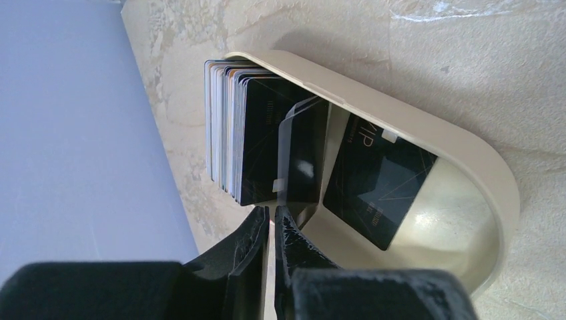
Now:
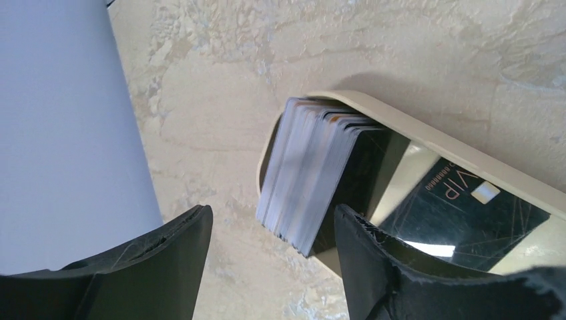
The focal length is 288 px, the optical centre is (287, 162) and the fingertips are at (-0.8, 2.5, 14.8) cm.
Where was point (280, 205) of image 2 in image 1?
[217, 159]
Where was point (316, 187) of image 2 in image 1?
[233, 138]
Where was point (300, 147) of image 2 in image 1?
[217, 104]
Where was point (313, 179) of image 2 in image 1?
[230, 132]
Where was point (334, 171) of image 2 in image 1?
[240, 122]
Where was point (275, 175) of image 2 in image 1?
[210, 134]
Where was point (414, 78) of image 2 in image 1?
[326, 29]
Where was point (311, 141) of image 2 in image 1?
[223, 96]
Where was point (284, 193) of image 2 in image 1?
[217, 147]
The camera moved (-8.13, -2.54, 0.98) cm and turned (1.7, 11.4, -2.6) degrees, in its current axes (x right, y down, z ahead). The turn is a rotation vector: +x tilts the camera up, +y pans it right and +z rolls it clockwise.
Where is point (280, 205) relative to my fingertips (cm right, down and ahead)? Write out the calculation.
Same point in image 1: (217, 159)
Lens distortion: small
With the camera's turn undone = (217, 159) rotated by (-1.7, -11.4, 2.6) degrees = (152, 163)
Disparity in x = 152 - 280 = -128 px
Pixels from centre = 152 - 287 = -135 px
Depth = (focal length × move right - pixels from centre × move ahead) / disparity = (288 × (-8.13) - (-135) × 0.98) / (-128) = (-2341.44 - (-132.3)) / (-128) = -2209.14 / (-128) = 17.3 cm
Right of the camera = (x - centre x) × depth / focal length = (280 - 287) × 17.3 / 288 = -0.4 cm
Down from the camera = (y - centre y) × depth / focal length = (205 - 162) × 17.3 / 288 = 2.6 cm
Offset = (right, down, depth) - fingertips = (-0.4, 2.6, 17.3) - (-0.8, 2.5, 14.8) = (0.4, 0.1, 2.5) cm
Would closing now pinch that exact spot? no
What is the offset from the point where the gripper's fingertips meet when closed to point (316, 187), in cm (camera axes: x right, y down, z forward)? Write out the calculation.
Same point in image 1: (233, 138)
Lens distortion: small
With the camera's turn undone = (233, 138) rotated by (-1.7, -11.4, 2.6) degrees = (172, 142)
Disparity in x = 172 - 316 = -144 px
Pixels from centre = 172 - 287 = -115 px
Depth = (focal length × move right - pixels from centre × move ahead) / disparity = (288 × (-8.13) - (-115) × 0.98) / (-144) = (-2341.44 - (-112.7)) / (-144) = -2228.74 / (-144) = 15.5 cm
Right of the camera = (x - centre x) × depth / focal length = (316 - 287) × 15.5 / 288 = 1.6 cm
Down from the camera = (y - centre y) × depth / focal length = (187 - 162) × 15.5 / 288 = 1.3 cm
Offset = (right, down, depth) - fingertips = (1.6, 1.3, 15.5) - (-0.8, 2.5, 14.8) = (2.4, -1.2, 0.7) cm
Would closing now pinch that exact spot? maybe
